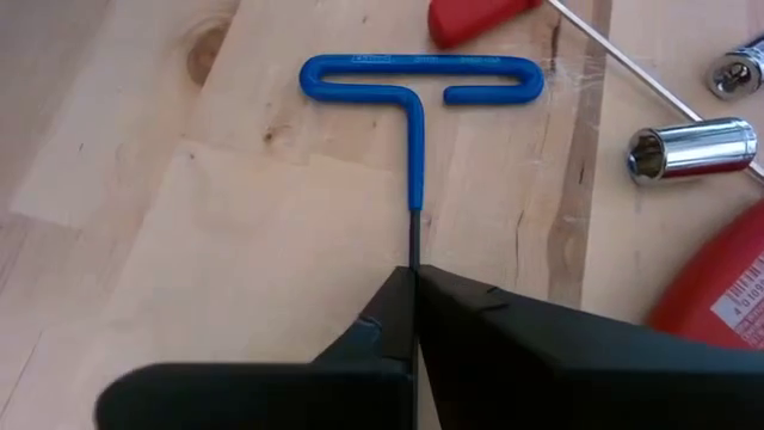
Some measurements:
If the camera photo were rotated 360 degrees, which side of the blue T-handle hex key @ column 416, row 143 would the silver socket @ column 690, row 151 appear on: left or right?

Right

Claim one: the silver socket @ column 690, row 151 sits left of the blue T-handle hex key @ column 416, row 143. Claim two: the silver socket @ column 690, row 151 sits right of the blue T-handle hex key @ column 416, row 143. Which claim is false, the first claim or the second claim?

The first claim

